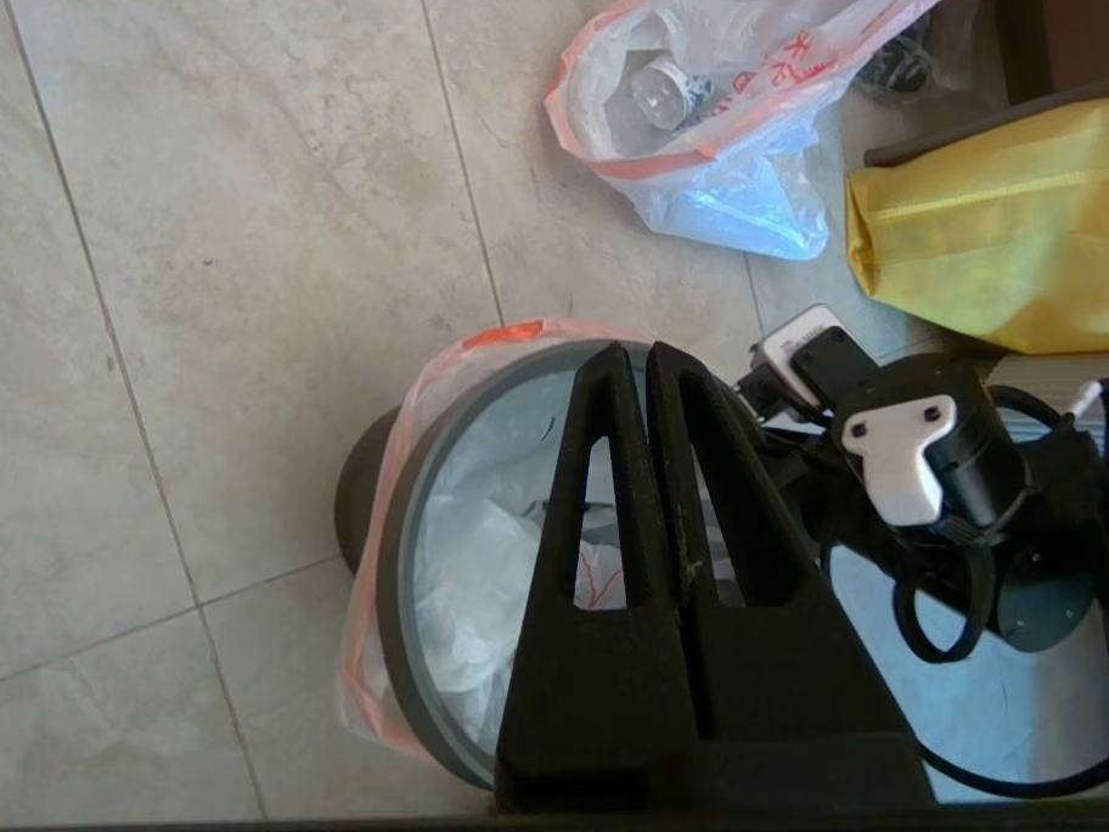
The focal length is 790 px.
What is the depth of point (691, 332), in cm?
82.3
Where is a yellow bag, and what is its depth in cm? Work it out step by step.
Position in the image: (1079, 234)
Edges: (1049, 110), (1089, 349)
Apparent size = sqrt((1089 - 1049)**2 + (349 - 110)**2) = 242 px
Physical size ~ 24.4 cm
Depth = focal length * physical size / apparent size = 790 * 24.4 / 242 = 79.7 cm
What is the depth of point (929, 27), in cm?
92.0
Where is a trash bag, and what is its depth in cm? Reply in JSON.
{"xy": [733, 45], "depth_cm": 69.7}
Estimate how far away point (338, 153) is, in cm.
66.2
